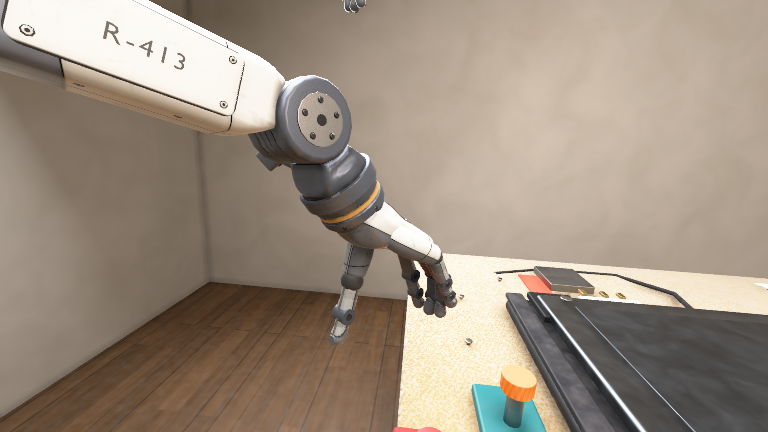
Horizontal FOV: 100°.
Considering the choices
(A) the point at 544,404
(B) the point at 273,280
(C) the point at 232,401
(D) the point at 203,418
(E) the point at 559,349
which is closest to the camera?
(A) the point at 544,404

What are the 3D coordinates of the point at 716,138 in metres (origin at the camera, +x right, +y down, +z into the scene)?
(2.013, -0.469, 1.956)

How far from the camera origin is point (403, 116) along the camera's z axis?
2126 millimetres

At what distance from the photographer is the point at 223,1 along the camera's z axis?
209.3 cm

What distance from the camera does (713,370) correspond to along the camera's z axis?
50.6 centimetres

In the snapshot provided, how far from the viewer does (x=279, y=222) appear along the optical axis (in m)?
2.383

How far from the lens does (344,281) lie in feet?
1.025

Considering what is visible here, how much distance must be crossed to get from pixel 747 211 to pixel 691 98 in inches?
31.99

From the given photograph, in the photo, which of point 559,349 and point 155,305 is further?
point 155,305

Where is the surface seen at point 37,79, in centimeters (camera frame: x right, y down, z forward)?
(-16.3, -6.4, 15.2)

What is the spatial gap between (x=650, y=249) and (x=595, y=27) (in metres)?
1.448

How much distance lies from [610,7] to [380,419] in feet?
8.220

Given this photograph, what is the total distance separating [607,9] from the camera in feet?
6.147

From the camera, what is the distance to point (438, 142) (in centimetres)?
213.7

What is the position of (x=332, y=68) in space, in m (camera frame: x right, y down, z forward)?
(-0.336, -0.963, 2.109)

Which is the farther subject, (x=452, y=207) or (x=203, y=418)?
(x=452, y=207)

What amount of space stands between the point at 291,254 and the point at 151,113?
2344mm

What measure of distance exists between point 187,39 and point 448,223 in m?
2.161

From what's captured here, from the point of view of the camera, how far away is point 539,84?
199.7cm

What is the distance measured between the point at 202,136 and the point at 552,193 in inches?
96.40

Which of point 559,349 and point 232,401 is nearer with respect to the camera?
point 559,349

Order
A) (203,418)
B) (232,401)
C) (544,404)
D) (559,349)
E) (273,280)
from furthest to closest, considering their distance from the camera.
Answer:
1. (273,280)
2. (232,401)
3. (203,418)
4. (559,349)
5. (544,404)

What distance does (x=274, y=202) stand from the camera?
2354 millimetres
